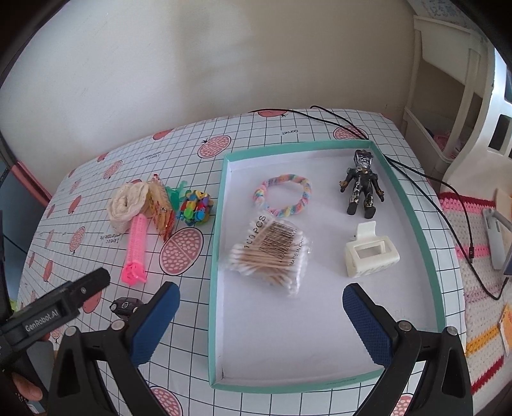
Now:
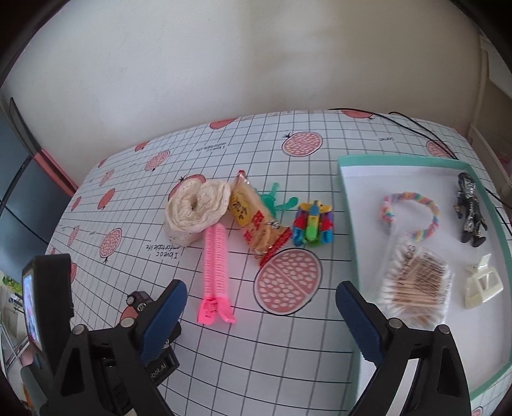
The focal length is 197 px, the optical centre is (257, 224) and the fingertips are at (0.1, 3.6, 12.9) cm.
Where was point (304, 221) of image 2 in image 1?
[185, 205]
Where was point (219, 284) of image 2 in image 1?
[135, 254]
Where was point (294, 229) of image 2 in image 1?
[179, 212]
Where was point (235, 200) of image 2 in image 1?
[149, 195]
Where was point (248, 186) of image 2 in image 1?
[157, 185]
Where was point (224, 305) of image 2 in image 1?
[137, 268]
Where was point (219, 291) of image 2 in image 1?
[135, 258]
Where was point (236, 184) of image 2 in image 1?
[152, 184]
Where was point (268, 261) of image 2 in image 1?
[170, 238]
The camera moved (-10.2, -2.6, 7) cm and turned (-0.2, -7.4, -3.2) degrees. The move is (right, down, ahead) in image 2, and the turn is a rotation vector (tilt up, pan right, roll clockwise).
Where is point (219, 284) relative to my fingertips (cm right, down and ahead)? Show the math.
Same point in image 1: (135, 254)
Lens distortion: too large to triangulate
Depth by eye: about 17.9 cm
Right of the camera: about -3.6 cm
Down from the camera: about 5.6 cm
Offset = (right, down, depth) - fingertips = (-3.6, 5.6, 17.9) - (0.1, 3.6, 12.9) = (-3.7, 2.0, 5.0) cm
Would closing now pinch that exact spot? no
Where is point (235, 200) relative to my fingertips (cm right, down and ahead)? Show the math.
Same point in image 1: (149, 195)
Lens distortion: too large to triangulate
Depth by eye: about 21.5 cm
Right of the camera = (x - centre x) * depth / focal length = (235 - 257) * 21.5 / 197 = -2.4 cm
Down from the camera = (y - centre y) * depth / focal length = (200 - 224) * 21.5 / 197 = -2.6 cm
Offset = (right, down, depth) - fingertips = (-2.4, -2.6, 21.5) - (0.1, 3.6, 12.9) = (-2.5, -6.2, 8.6) cm
Would closing now pinch that exact spot? no
